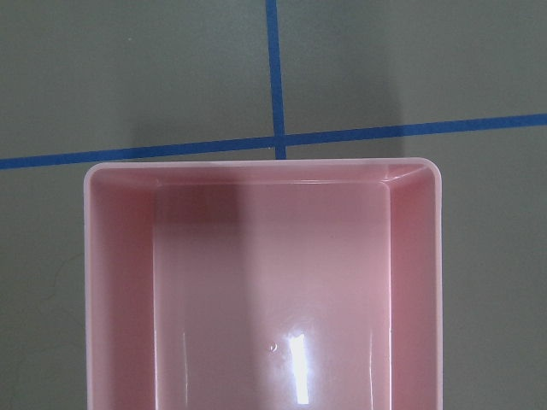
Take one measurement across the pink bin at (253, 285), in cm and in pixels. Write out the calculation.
Actual size ≈ 24.4 cm
Edge pixels: (85, 284), (440, 284)
Size in the image = 440 − 85 = 355 px
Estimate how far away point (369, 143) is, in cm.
36.1
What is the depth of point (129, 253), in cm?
33.2
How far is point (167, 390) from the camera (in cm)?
37.6
